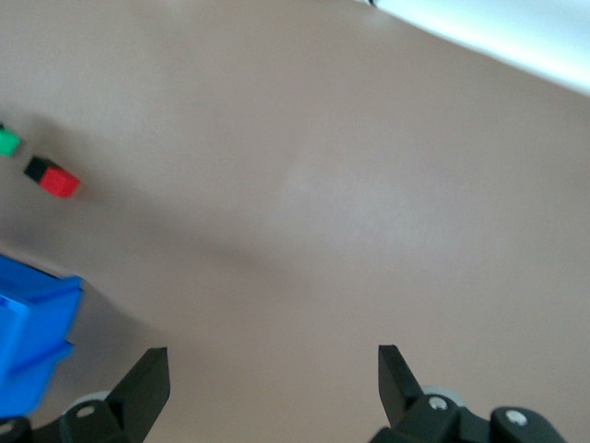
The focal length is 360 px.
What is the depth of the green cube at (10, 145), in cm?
60.5
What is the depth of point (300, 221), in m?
0.589
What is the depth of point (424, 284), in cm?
58.0
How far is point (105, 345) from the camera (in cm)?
61.7
